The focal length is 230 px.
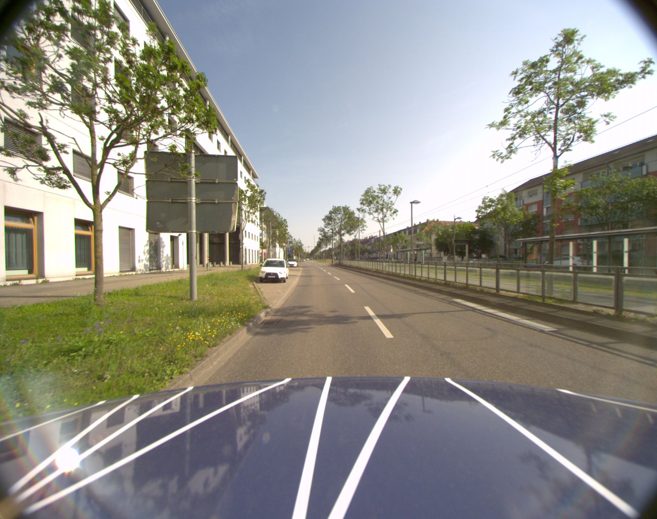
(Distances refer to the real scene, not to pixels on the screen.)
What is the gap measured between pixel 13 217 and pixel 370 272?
21.1m

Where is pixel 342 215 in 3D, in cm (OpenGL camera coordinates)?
(252, 936, -4592)

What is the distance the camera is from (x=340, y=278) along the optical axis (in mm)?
17463

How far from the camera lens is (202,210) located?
7.29m

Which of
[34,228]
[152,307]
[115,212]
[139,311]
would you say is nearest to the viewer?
[139,311]

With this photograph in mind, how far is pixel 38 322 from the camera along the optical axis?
4.69m

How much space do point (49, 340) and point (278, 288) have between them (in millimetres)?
9161

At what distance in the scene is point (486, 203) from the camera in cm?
2192

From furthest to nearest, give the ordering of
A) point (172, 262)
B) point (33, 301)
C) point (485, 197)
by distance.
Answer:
1. point (485, 197)
2. point (172, 262)
3. point (33, 301)

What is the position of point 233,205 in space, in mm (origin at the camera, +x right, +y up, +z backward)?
(-3105, 1809, -7416)

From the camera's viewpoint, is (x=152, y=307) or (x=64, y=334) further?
(x=152, y=307)

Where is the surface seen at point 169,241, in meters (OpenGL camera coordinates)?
(-13.61, 1.71, -19.59)

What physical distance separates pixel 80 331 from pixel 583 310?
1016 cm

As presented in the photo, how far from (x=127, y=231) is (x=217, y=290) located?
10.7m

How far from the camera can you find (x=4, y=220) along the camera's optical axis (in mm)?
9125

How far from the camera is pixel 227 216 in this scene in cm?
741

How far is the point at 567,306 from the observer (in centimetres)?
537

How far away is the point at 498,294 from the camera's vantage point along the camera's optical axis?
7252mm

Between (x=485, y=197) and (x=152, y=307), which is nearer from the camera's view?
(x=152, y=307)

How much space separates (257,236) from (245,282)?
42255mm

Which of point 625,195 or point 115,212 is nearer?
point 115,212

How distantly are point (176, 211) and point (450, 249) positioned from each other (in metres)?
62.4

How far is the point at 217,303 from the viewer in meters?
7.82
